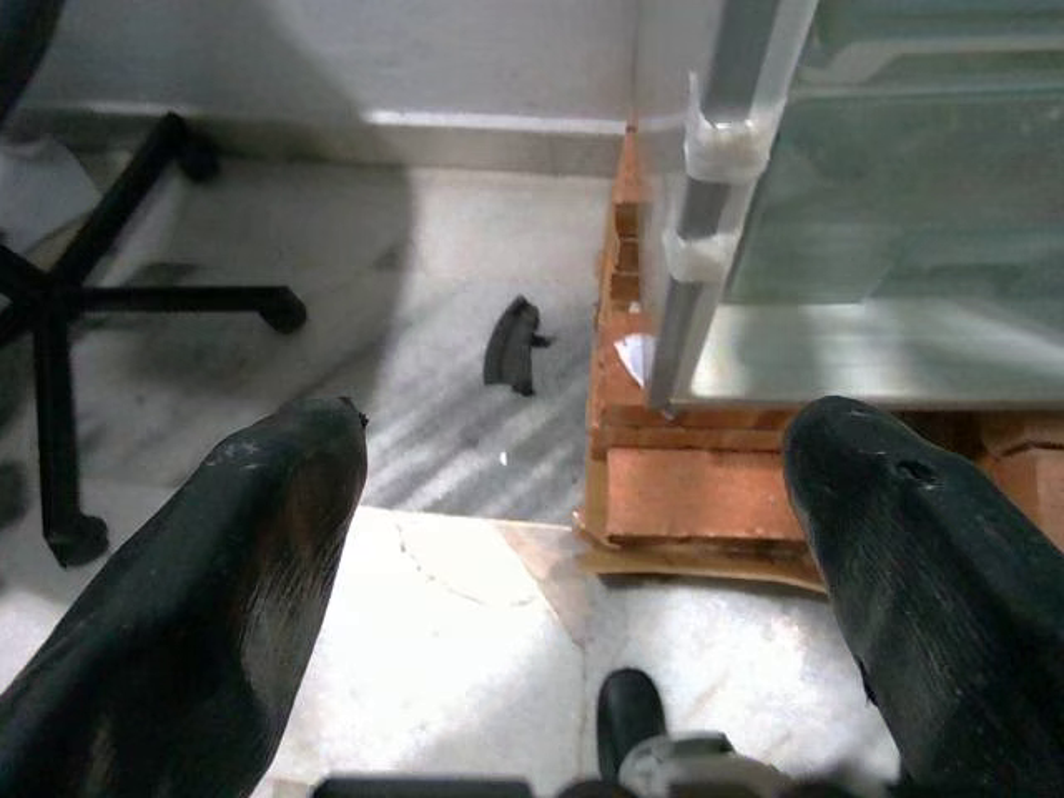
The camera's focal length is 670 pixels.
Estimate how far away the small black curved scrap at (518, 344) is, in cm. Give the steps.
True span ≈ 11.0 cm
Endpoints: (505, 384), (532, 304)
Span in the image = √((532 - 505)² + (384 - 304)²) = 84 px
Depth = focal length · true span / span in the image = 670 · 11.0 / 84 = 87.7 cm
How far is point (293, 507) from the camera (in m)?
0.072
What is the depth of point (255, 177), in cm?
95.2
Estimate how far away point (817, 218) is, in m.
0.442
